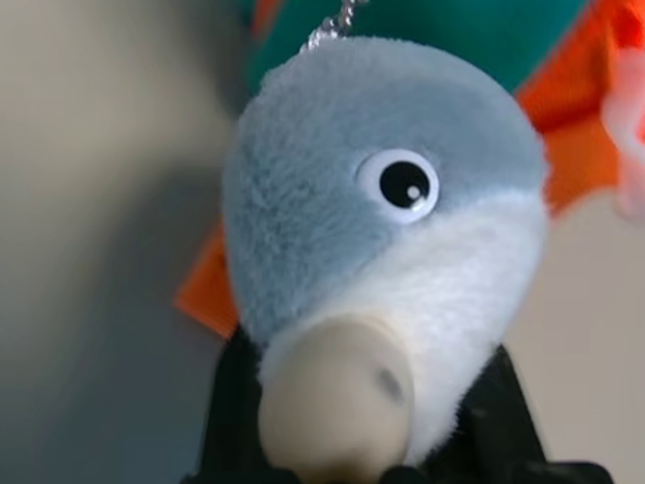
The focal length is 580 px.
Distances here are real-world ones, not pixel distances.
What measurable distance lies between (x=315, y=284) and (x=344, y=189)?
0.01m

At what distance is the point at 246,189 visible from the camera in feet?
0.28

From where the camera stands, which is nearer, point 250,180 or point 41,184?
point 250,180

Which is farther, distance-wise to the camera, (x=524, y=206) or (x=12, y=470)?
(x=12, y=470)

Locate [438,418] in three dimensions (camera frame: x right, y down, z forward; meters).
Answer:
(0.016, 0.025, 0.081)

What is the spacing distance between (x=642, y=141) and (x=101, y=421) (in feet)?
0.48

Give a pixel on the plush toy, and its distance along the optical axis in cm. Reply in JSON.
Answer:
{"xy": [382, 239], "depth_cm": 7.9}

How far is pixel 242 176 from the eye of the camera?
0.09 metres

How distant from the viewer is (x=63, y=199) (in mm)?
149

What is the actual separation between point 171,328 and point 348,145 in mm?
90

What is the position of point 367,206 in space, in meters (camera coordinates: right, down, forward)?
(0.006, -0.005, 0.080)

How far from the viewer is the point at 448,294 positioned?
8.0 cm

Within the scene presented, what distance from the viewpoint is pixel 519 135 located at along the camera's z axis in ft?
0.28

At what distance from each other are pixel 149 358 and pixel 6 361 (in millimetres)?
33

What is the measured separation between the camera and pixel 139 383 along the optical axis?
143mm

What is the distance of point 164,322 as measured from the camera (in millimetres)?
151

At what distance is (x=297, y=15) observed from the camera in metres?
0.14
